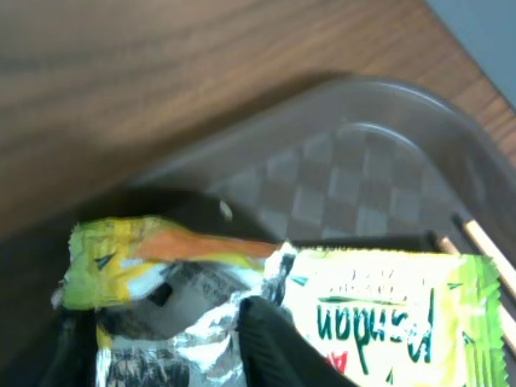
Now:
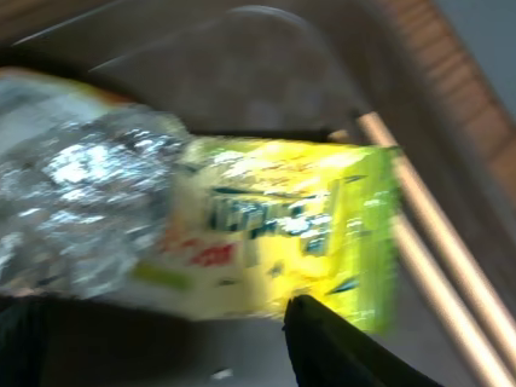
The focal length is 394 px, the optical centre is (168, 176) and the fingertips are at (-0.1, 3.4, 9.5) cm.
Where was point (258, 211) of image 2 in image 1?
[366, 319]
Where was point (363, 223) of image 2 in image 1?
[467, 330]
